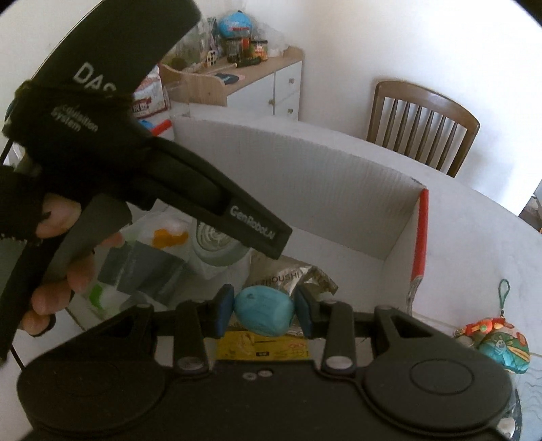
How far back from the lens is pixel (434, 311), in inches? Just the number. 8.5
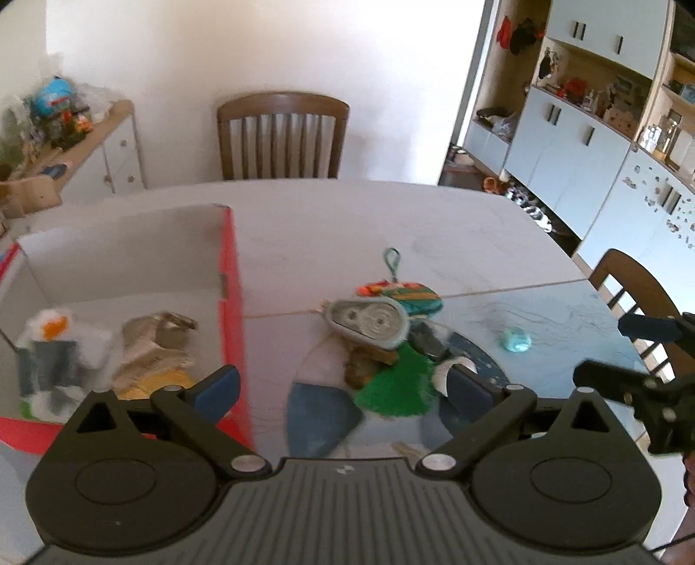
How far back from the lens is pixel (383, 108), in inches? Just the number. 43.8
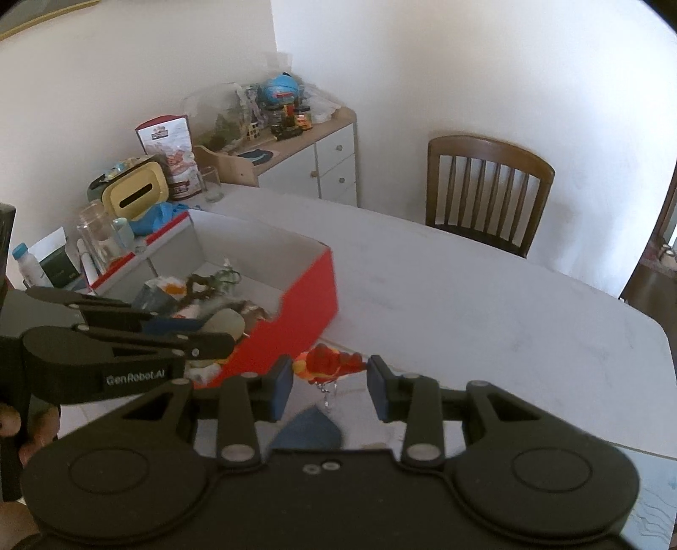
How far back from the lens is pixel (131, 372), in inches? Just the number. 4.6
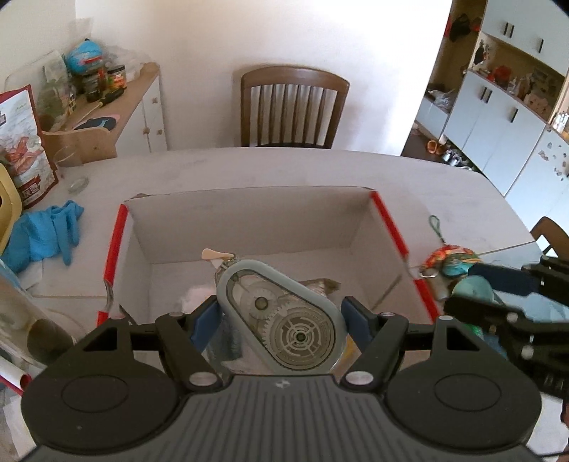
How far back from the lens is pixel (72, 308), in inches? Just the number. 9.9
